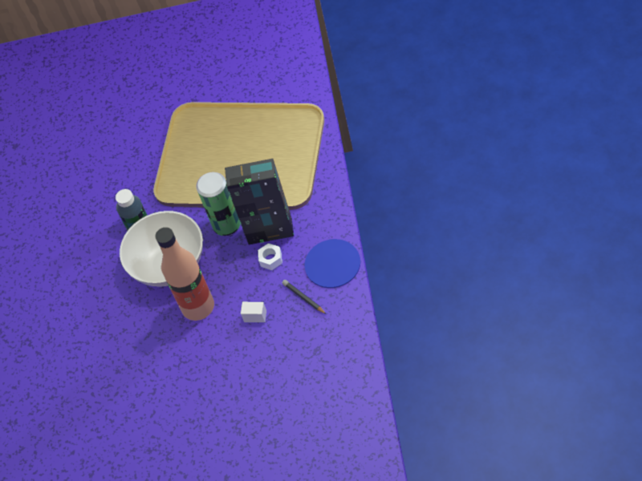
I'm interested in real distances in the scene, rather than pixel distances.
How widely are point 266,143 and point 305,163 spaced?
93 mm

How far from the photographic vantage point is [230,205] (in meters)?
2.240

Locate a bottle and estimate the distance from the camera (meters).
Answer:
(129, 208), 2.272 meters

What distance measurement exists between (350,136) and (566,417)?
0.917 meters

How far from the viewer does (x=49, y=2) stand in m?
2.578

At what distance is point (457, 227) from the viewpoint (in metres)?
2.961

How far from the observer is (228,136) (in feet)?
7.944

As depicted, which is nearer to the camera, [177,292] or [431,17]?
[177,292]

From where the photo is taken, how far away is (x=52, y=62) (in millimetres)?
2604

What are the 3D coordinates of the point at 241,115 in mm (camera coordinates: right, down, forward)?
(-155, -243, 2445)

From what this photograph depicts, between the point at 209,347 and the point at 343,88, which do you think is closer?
the point at 209,347

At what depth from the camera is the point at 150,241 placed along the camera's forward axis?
229.9 centimetres

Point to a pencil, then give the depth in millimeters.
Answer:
(302, 296), 2195 millimeters

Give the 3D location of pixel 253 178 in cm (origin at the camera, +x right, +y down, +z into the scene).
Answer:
(-11.4, -10.5, 212.7)

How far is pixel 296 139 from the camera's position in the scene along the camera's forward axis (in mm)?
2393

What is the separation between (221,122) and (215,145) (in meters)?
0.056

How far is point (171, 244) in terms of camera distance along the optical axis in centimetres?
204.0

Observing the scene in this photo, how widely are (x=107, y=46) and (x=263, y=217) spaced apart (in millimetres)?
627

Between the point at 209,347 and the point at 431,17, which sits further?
the point at 431,17
